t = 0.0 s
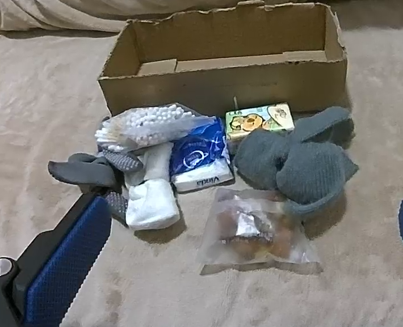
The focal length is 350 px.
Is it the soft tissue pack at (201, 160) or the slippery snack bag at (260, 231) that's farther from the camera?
soft tissue pack
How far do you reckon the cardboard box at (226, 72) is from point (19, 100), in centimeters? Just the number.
34.6
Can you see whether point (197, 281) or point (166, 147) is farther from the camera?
point (166, 147)
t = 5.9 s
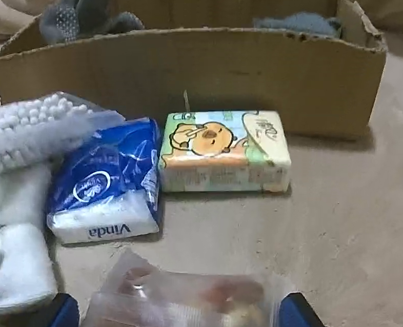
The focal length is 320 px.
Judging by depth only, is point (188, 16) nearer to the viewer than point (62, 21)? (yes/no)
no
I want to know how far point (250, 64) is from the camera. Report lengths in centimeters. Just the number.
16.0
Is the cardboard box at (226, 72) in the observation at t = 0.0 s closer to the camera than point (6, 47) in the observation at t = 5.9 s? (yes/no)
no
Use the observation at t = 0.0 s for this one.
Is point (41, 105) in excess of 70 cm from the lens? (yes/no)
no
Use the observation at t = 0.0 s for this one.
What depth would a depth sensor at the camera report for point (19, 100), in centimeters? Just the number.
47.9
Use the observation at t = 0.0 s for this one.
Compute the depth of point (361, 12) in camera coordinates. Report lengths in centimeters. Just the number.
46.9
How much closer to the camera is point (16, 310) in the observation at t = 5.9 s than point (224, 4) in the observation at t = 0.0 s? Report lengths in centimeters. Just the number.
40.1
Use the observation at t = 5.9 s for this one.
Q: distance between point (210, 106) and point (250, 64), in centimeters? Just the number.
3.8
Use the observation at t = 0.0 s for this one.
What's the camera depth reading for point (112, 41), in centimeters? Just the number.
53.9
